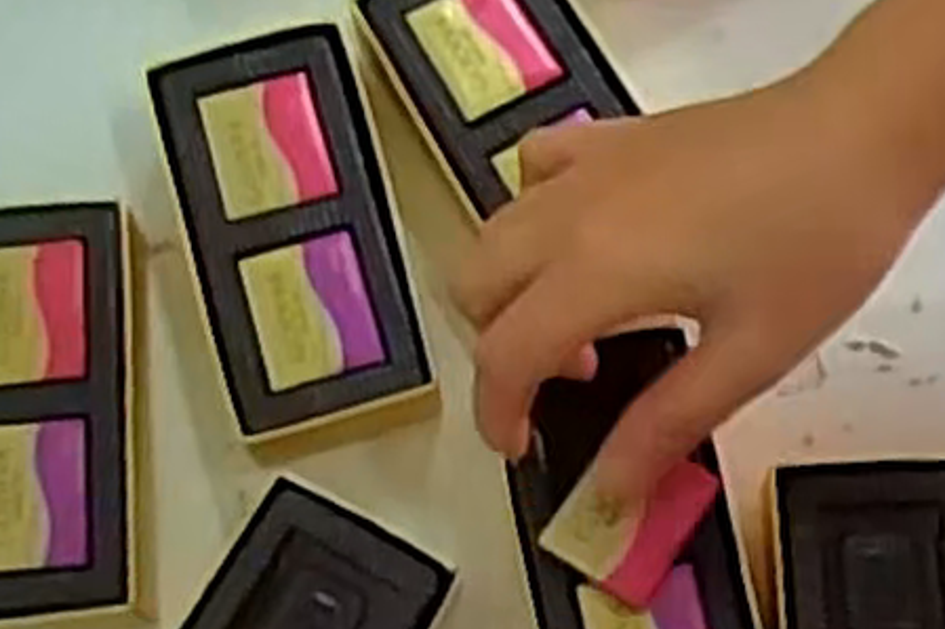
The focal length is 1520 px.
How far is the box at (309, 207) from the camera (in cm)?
43.0
